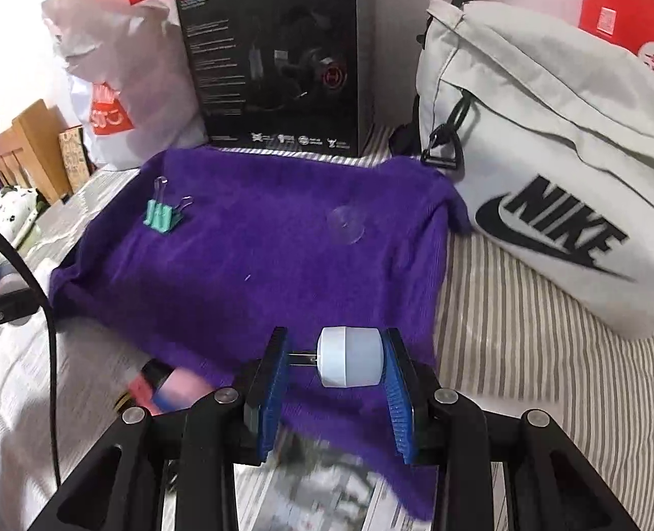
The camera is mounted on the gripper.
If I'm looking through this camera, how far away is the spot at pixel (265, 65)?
0.282 metres
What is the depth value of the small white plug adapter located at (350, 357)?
0.104 metres
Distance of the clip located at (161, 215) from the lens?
0.282 metres
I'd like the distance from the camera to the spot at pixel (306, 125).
0.331 metres
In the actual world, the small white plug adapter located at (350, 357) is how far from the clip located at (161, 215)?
0.263 metres
